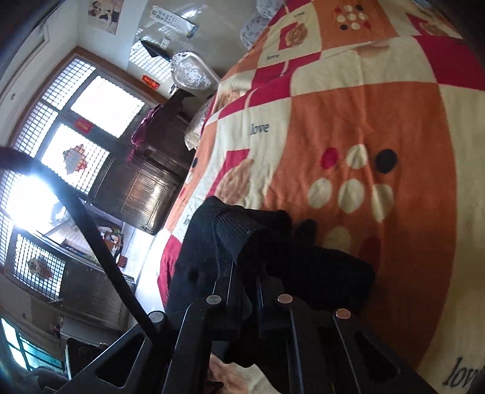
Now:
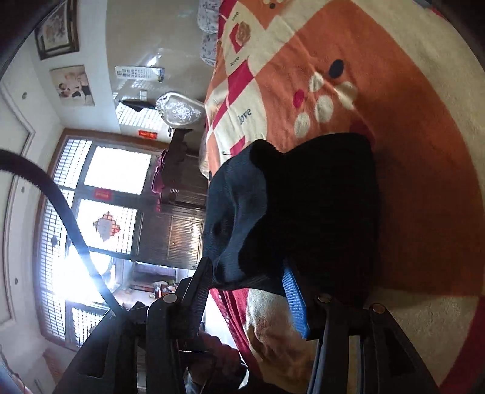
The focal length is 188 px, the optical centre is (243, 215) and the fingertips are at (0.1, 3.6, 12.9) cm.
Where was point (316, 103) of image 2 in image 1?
[346, 181]
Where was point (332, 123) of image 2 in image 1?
[351, 220]
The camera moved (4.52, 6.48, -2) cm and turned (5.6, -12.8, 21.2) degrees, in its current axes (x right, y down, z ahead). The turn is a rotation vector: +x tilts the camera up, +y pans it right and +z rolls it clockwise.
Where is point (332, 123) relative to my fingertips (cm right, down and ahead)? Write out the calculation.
In image 1: (351, 220)
Lens distortion: large, but it mostly cancels out here
Corrected for the turn = (351, 220) rotated by (-5.6, 12.8, -21.2) degrees = (412, 186)
Disparity in x = 412 - 332 = 80 px
Pixels from centre = 412 - 243 = 169 px
Depth = (focal length · move right - pixels from centre · move ahead) / disparity = (188 · 4.52 - 169 · (-2)) / 80 = (849.76 - (-338)) / 80 = 1187.76 / 80 = 14.8 cm
Right of the camera ≈ 8.3 cm
Down from the camera ≈ -8.7 cm
Offset = (right, down, depth) - fingertips = (8.3, -8.7, 14.8) - (0.1, 3.6, 12.9) = (8.2, -12.3, 1.9) cm
Between the fingers? no
